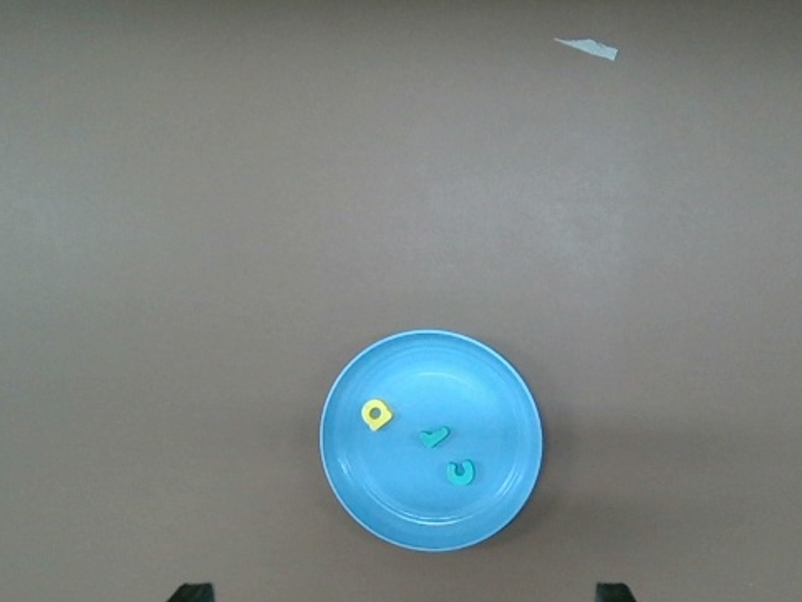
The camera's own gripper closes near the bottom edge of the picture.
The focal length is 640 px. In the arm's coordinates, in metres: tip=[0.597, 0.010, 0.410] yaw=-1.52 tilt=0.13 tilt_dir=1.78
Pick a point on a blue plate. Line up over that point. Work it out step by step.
Blue plate: pixel (400, 475)
Going straight down, the gripper lands at: (495, 373)
Error right in the picture: about -0.088 m
Error up in the picture: about -0.095 m
Picture right, in the arm's axes = (cos(yaw), sin(yaw)) = (cos(-1.52), sin(-1.52)) = (0.051, -0.999)
Picture up, in the arm's axes = (-sin(yaw), cos(yaw)) = (0.999, 0.051)
Move = error right * picture right + error up * picture up = -0.088 * (0.051, -0.999) + (-0.095) * (0.999, 0.051) = (-0.099, 0.083) m
Target = tip + move = (0.597, 0.010) + (-0.099, 0.083) = (0.498, 0.093) m
Distance to move = sqrt((-0.099)^2 + 0.083^2) = 0.129 m
Lined up before moving (within 0.02 m)? 0.129 >= 0.02, so no
